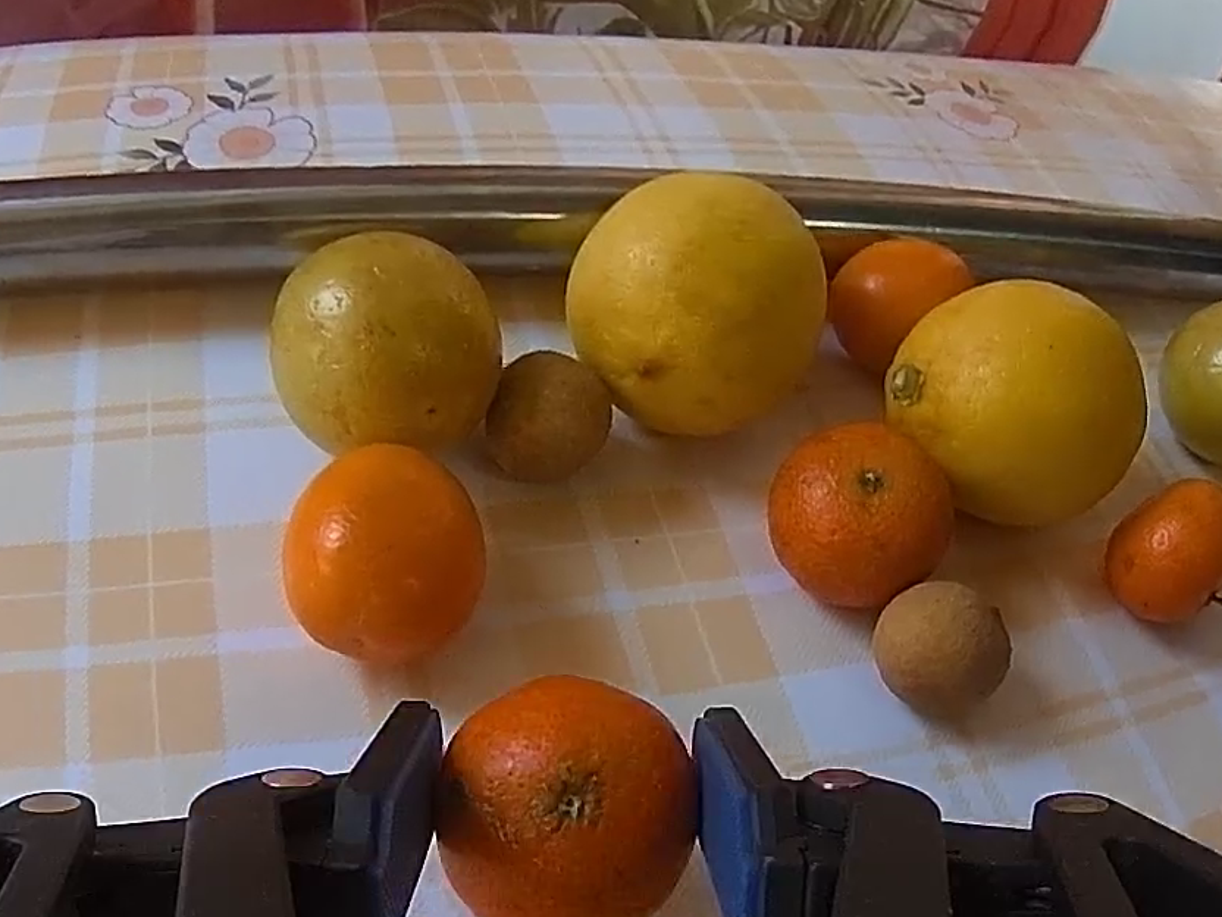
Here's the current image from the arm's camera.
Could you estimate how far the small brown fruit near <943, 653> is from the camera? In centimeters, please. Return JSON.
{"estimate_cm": 19.4}
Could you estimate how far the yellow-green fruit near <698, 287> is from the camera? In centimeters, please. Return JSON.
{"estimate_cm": 21.4}
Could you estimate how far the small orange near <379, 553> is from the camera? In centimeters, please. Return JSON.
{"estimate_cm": 18.1}
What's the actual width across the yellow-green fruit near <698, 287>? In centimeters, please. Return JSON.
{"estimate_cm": 5.4}
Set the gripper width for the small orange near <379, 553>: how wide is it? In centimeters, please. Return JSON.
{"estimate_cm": 3.5}
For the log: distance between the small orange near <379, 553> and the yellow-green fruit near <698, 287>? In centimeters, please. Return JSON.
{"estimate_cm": 8.2}
